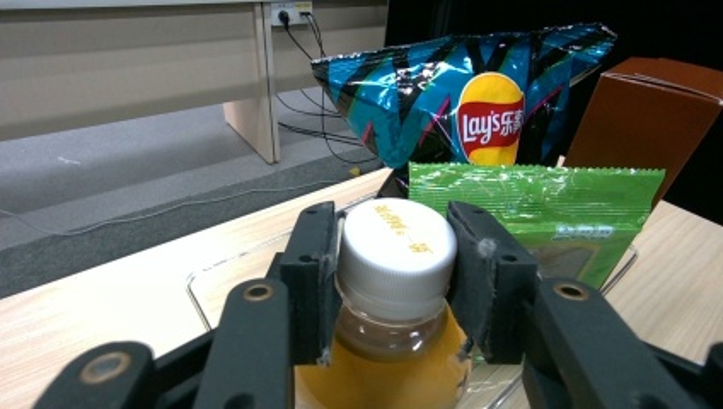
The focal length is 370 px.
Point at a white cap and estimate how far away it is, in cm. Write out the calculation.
Position in the image: (398, 249)
Opposite edges: (339, 248), (451, 270)
Apparent size = √((451 - 339)² + (270 - 248)²) = 114 px
Physical size ≈ 2.6 cm
Depth = focal length · physical size / apparent size = 370 · 2.6 / 114 = 8.4 cm
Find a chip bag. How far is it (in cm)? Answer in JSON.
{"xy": [456, 97], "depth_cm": 19.3}
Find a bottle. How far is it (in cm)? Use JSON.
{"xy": [398, 367], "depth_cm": 8.5}
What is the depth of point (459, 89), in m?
0.20
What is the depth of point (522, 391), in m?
0.25
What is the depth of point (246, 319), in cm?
6.1
